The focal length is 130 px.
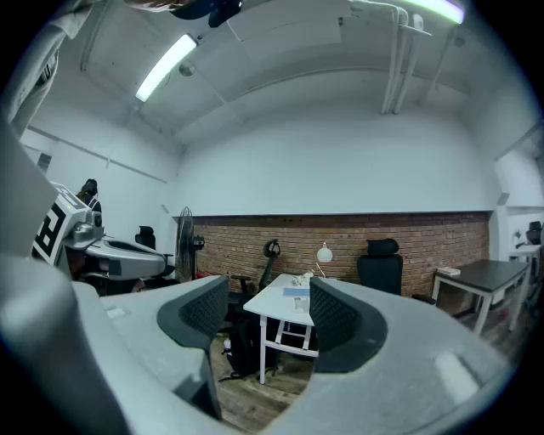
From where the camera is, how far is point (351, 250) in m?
1.178

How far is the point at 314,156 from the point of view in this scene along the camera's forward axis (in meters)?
1.363

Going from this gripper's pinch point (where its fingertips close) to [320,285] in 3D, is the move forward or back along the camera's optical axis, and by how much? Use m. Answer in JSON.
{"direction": "back", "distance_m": 0.030}

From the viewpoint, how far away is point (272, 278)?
1.458 meters

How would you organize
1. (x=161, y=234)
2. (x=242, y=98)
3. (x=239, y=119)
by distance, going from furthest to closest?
(x=161, y=234), (x=239, y=119), (x=242, y=98)

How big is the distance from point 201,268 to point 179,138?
2879 millimetres

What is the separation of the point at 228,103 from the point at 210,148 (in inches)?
35.36

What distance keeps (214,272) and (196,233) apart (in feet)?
2.613

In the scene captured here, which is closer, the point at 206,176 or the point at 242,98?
the point at 242,98

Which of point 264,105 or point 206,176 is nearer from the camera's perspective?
point 264,105

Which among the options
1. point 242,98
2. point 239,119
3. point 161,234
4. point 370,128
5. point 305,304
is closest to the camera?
point 305,304

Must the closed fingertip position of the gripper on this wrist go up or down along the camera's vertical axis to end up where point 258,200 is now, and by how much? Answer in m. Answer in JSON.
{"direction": "up", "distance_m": 0.223}

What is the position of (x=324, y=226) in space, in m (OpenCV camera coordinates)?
(0.602, 0.128, 1.337)

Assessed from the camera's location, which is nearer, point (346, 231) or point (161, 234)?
point (346, 231)

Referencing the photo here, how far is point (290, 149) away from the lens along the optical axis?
1.503 meters

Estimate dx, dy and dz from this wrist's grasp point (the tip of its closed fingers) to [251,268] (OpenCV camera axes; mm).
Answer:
(-226, 641, 1486)

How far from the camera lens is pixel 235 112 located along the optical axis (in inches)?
70.85

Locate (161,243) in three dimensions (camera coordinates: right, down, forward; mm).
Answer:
(-2271, 604, 2205)

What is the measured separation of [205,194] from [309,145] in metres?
1.735

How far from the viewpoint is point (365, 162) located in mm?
1122

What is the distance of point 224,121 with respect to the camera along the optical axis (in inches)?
79.56

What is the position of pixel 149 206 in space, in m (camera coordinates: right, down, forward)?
(-2.405, -0.175, 2.023)

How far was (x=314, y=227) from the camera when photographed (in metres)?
1.379

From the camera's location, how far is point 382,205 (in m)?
1.007

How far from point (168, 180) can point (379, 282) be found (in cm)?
378.2

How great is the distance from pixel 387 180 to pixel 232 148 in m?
2.152

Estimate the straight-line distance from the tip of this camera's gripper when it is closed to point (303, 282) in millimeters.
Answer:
1109
